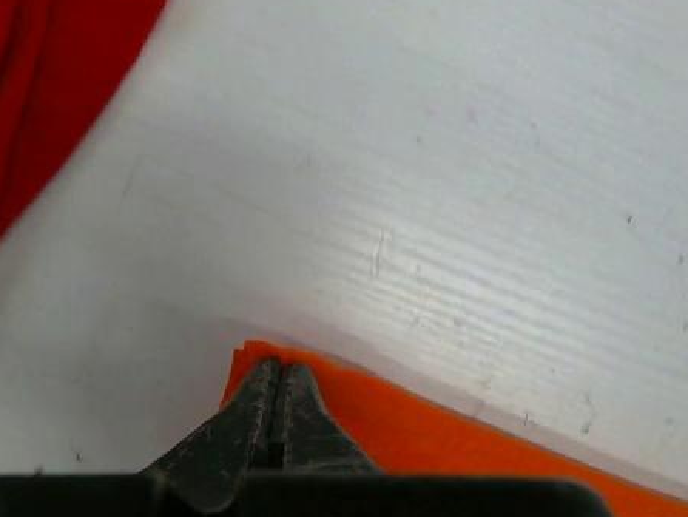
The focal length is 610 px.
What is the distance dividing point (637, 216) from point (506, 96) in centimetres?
5.0

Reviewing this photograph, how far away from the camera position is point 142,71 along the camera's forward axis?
0.164m

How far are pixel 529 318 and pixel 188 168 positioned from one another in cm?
10.4

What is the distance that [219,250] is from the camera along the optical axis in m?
0.166

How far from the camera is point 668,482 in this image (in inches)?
6.98

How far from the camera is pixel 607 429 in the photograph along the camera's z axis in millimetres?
176

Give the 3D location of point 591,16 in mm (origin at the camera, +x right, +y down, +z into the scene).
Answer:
(67, -66, 174)

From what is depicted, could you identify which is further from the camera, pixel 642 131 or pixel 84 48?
pixel 642 131

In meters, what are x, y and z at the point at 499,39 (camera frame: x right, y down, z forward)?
(0.042, -0.059, 0.172)

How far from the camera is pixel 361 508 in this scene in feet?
0.107

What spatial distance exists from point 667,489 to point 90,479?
0.189 meters

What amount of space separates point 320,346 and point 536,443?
0.069 meters

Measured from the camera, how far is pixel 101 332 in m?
0.163

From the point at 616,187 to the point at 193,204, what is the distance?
11.8cm

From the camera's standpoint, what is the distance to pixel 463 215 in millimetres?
172

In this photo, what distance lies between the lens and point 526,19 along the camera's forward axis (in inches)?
6.81

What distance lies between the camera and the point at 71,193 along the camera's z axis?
0.532 ft

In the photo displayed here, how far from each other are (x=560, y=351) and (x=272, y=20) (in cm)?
12.1

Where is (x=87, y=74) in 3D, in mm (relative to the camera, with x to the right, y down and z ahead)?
(-65, -46, 152)

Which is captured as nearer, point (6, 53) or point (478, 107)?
point (6, 53)
